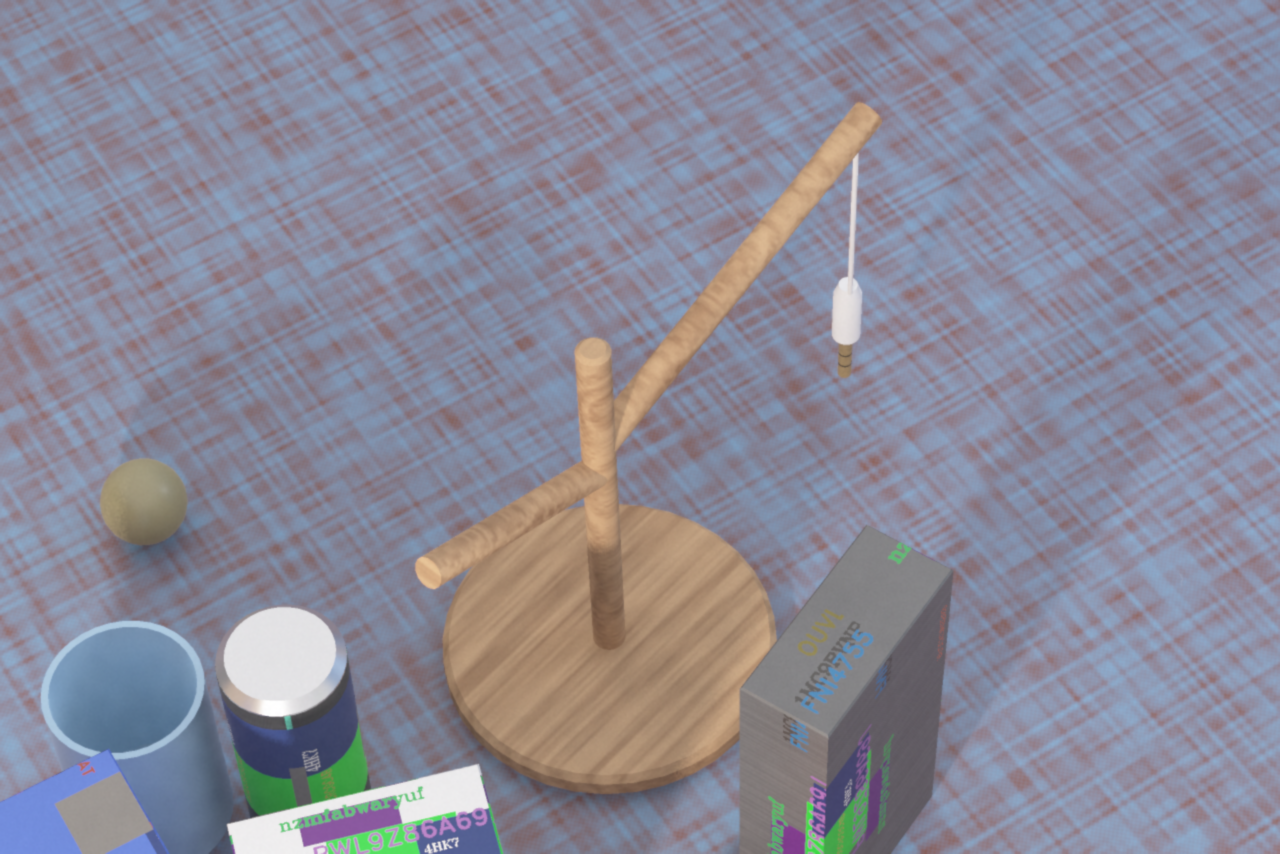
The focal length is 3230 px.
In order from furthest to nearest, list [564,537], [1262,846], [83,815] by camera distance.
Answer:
1. [564,537]
2. [1262,846]
3. [83,815]

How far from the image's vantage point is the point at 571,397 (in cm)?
154.0

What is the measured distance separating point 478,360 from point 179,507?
6.65 inches

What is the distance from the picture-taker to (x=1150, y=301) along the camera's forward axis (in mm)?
1567

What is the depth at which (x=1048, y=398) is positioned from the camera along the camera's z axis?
1533 mm

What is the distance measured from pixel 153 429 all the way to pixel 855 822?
42.0 centimetres

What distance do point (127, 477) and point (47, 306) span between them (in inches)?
5.92

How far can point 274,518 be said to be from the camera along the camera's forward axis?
150.2 centimetres

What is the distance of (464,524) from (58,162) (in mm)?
312

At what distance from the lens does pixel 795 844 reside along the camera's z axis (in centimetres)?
129.9

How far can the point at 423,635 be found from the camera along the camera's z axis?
1461 millimetres

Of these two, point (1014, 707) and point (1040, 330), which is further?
point (1040, 330)

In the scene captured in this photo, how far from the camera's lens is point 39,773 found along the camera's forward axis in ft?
4.665

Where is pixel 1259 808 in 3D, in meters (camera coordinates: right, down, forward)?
(0.268, 0.165, 1.397)

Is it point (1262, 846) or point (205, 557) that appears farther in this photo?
point (205, 557)

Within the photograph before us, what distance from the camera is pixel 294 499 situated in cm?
150.8

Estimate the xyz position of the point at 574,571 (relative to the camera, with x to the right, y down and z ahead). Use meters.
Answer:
(-0.030, 0.065, 1.463)
